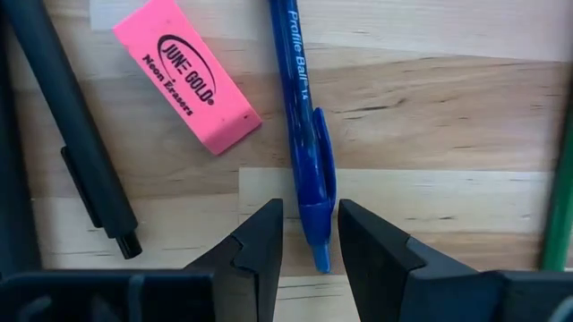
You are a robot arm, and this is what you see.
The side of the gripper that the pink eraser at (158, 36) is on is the left.
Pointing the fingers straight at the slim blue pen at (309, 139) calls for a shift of 0.3cm left and 3.0cm up.
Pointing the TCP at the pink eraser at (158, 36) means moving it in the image up.
